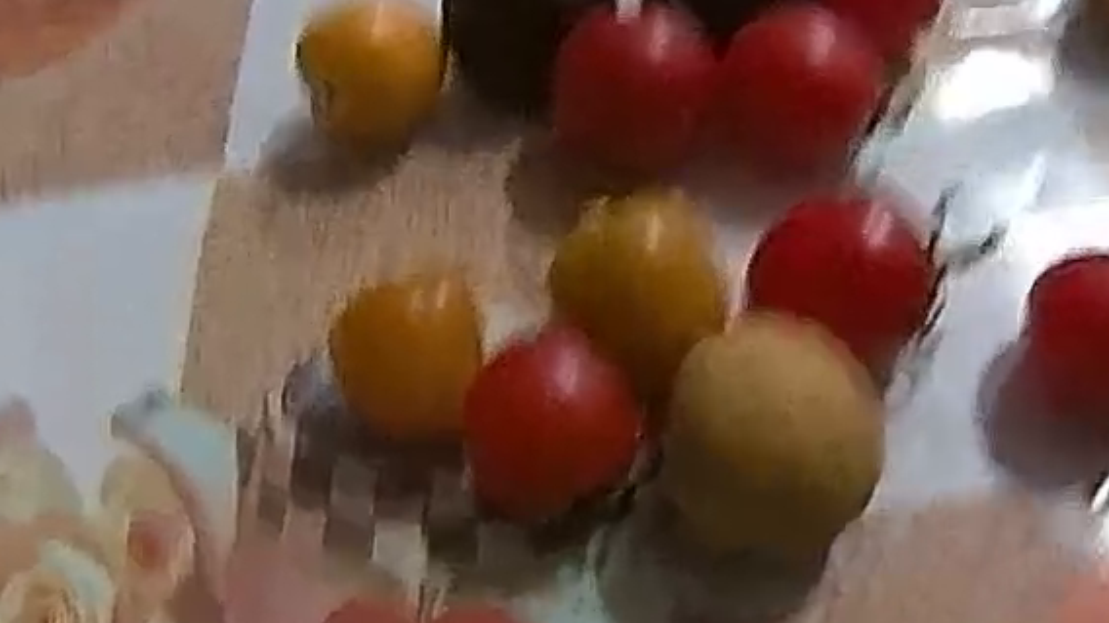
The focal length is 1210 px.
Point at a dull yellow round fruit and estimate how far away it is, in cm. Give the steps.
Position in the image: (772, 457)
Edge pixels: (757, 556), (793, 318)
Span in pixels = sqrt((793 - 757)^2 + (556 - 318)^2) = 241 px
Actual span: about 2.6 cm
Distance from the camera = focal length * actual span / span in pixels = 1210 * 2.6 / 241 = 13.1 cm
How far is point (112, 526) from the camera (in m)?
0.142
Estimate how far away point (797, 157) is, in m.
0.165
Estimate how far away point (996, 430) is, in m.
0.150
